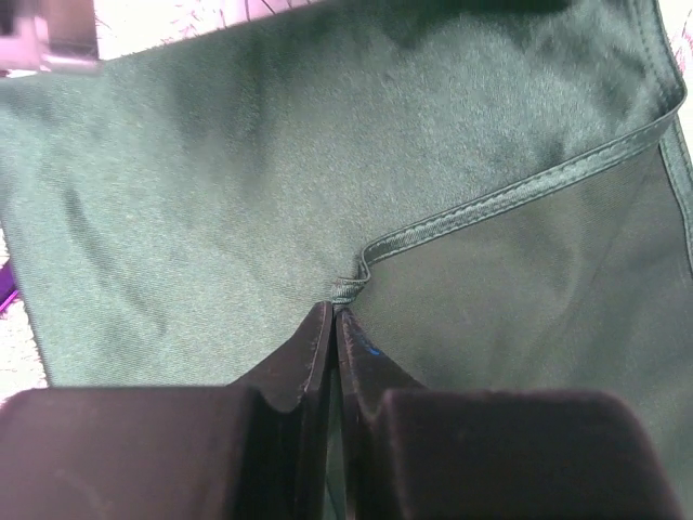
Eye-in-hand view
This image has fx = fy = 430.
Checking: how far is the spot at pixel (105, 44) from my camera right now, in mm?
approximately 154mm

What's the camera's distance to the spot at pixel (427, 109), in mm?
approximately 148mm

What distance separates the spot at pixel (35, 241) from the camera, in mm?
approximately 158mm

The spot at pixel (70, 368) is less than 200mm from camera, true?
yes

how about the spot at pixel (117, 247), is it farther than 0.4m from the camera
no

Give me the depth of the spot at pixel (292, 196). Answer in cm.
approximately 15.2cm

